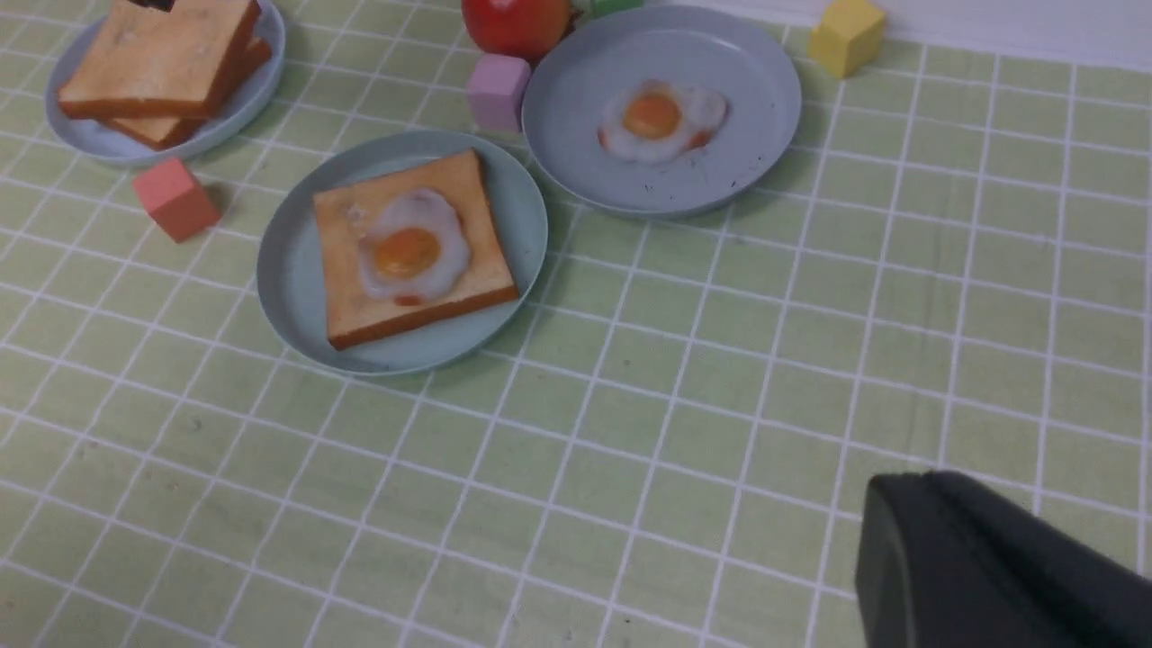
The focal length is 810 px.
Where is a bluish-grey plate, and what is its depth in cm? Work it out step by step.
Location: (678, 43)
Edge pixels: (522, 112), (799, 112)
Apparent span = 799 - 522 = 277 px
True span: about 18.7 cm
Depth = focal length * true span / apparent span = 810 * 18.7 / 277 = 54.7 cm
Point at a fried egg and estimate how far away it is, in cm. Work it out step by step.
Location: (661, 120)
Edge pixels: (601, 117), (718, 128)
Apparent span = sqrt((718 - 601)^2 + (128 - 117)^2) = 118 px
True span: about 8.1 cm
Depth = focal length * true span / apparent span = 810 * 8.1 / 118 = 55.6 cm
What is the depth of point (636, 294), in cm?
50.3
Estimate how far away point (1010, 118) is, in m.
0.539
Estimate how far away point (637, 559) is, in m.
0.425
